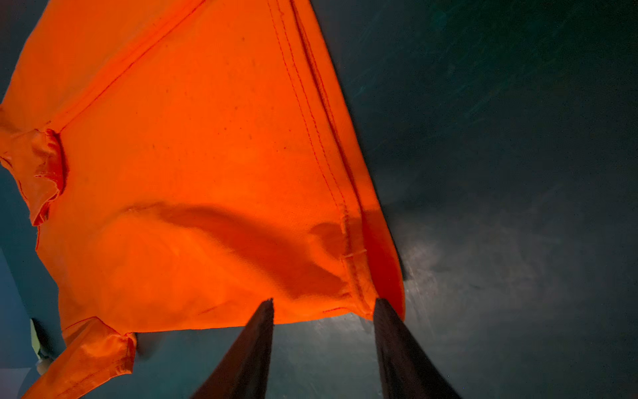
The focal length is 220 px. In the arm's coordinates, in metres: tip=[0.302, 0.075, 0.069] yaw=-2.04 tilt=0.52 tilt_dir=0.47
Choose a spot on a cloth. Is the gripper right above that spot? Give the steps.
Cloth: pixel (180, 154)
Where the gripper would land: (347, 266)
Gap right in the picture ≈ -0.154 m
Gap up in the picture ≈ 0.060 m
Picture right, in the arm's axes = (cos(yaw), sin(yaw)) = (cos(-2.04), sin(-2.04)) = (-0.452, -0.892)
Picture up, in the arm's axes = (-sin(yaw), cos(yaw)) = (0.892, -0.452)
Move = gap right · picture right + gap up · picture up = -0.154 · (-0.452, -0.892) + 0.060 · (0.892, -0.452) = (0.123, 0.110) m
New position = tip + move = (0.302, 0.075) + (0.123, 0.110) = (0.425, 0.185) m
Distance to move = √(0.123² + 0.110²) = 0.165 m
Lined up (within 0.02 m)? 0.165 ≥ 0.02, so no
